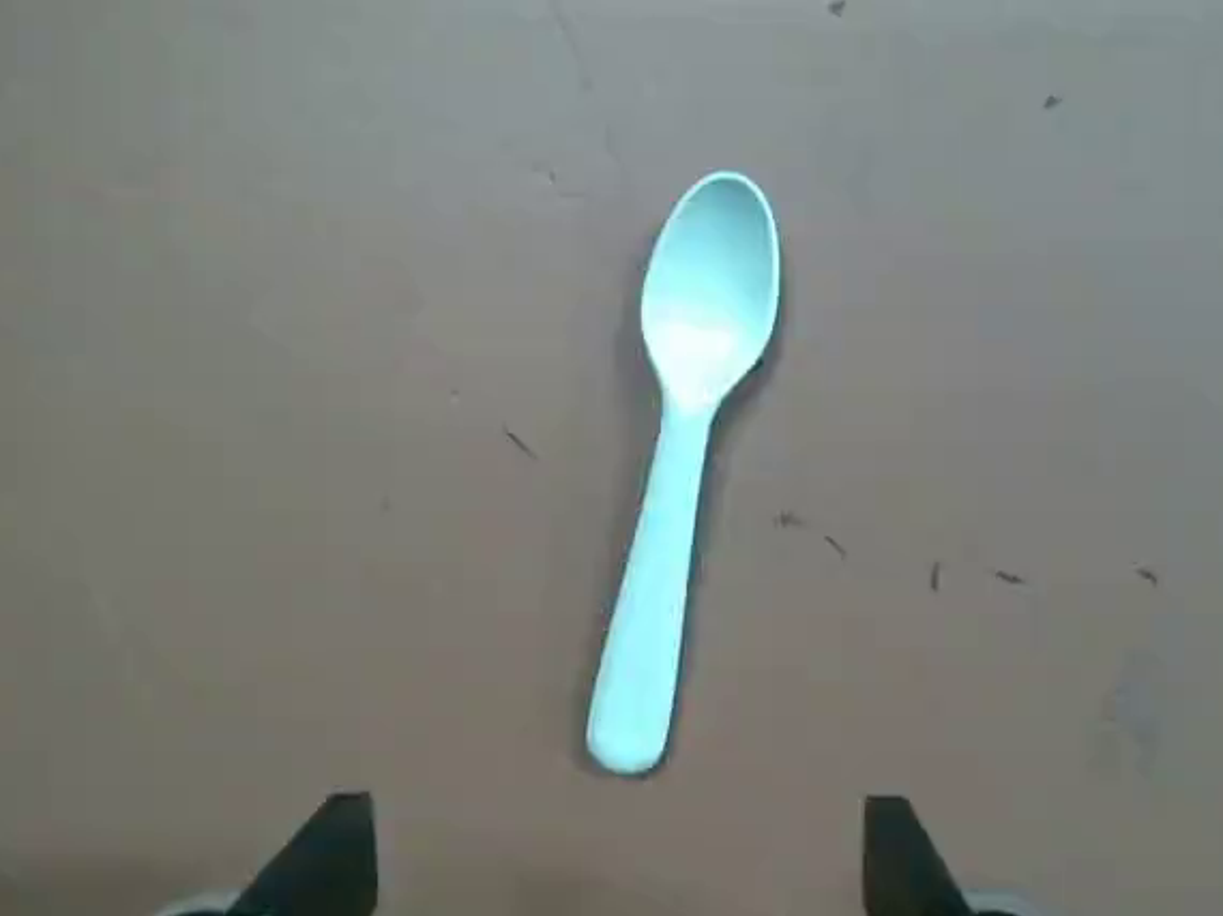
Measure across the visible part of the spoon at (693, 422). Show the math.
Actual size ≈ 15.5 cm
Endpoints: (651, 766), (725, 172)
Size in the image = √((725 − 651)² + (766 − 172)²) = 599 px
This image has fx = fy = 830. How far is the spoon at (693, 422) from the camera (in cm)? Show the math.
Depth = focal length × actual size ÷ size in the image = 830 × 15.5 ÷ 599 = 21.5 cm
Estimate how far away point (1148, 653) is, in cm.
22.0
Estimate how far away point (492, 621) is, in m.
0.230
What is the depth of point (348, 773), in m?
0.241
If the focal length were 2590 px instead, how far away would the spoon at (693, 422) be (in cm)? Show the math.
Depth = focal length × actual size ÷ size in the image = 2590 × 15.5 ÷ 599 = 67.0 cm
